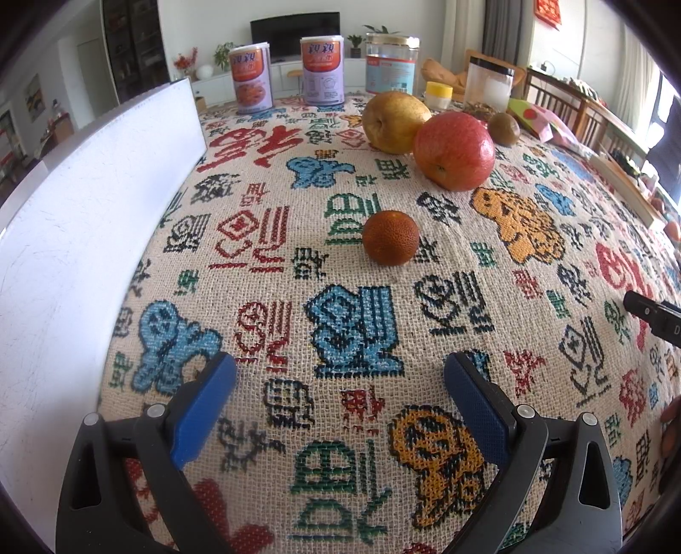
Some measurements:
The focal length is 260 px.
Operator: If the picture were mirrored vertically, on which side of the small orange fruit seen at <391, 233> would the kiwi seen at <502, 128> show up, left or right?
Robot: right
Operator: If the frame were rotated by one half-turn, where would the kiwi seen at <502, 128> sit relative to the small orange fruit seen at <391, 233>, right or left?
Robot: left
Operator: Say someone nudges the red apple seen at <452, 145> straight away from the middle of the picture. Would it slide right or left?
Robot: right
